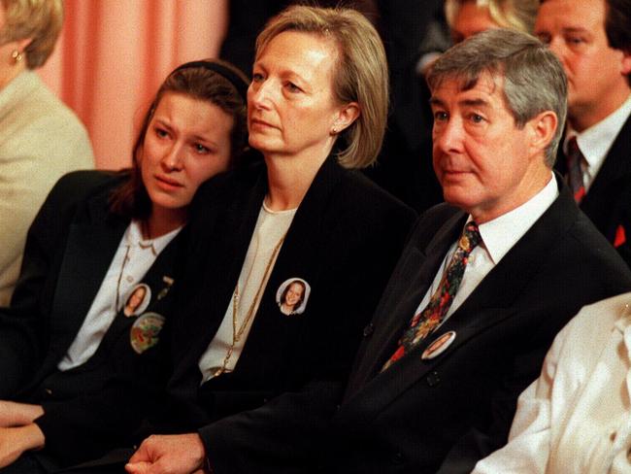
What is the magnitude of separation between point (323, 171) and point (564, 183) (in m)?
0.82

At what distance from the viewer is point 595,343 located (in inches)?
165

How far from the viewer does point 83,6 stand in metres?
8.77

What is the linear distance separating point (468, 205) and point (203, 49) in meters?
3.98

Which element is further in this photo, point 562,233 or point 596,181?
point 596,181

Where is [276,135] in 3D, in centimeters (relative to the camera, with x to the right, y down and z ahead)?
(-9, -23, 550)

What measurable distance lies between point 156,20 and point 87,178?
2245 millimetres

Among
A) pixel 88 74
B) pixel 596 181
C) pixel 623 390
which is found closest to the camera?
pixel 623 390

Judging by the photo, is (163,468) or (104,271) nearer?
(163,468)

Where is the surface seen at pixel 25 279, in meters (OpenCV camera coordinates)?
(-0.75, 0.11, 6.35)

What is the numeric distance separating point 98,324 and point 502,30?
175cm

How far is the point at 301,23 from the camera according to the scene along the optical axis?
5.60m

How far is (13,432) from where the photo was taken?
18.7ft

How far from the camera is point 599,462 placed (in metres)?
3.90

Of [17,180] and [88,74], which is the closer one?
[17,180]

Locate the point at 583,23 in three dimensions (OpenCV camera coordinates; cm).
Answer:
(71, -57, 653)

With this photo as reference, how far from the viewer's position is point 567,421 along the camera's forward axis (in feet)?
13.4

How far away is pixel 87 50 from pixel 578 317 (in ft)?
15.8

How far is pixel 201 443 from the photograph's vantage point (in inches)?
203

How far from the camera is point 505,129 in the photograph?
4703 mm

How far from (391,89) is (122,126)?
6.98 feet

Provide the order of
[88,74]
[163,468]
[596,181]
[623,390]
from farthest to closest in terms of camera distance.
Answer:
[88,74]
[596,181]
[163,468]
[623,390]

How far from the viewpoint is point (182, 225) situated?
6227 millimetres
